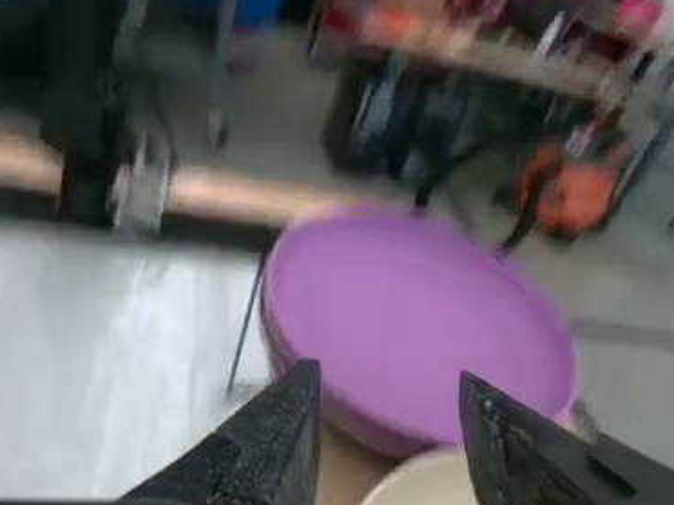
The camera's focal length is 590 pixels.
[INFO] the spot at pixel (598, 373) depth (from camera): 2.07 m.
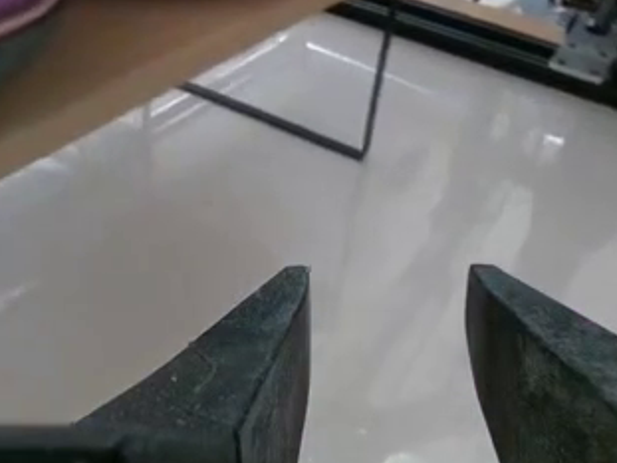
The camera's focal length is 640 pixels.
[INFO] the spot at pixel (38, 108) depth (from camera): 0.20 m.
